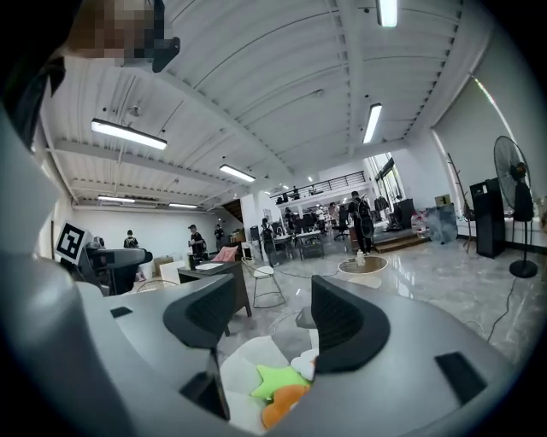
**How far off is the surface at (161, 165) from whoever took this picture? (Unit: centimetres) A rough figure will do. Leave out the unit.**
215

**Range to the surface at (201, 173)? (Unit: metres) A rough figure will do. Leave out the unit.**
3.09

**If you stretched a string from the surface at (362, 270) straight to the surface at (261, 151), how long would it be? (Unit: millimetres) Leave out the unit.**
2641

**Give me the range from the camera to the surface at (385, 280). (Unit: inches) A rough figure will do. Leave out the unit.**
56

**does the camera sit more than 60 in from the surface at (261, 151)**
yes

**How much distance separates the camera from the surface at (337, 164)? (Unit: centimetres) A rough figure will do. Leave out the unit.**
353

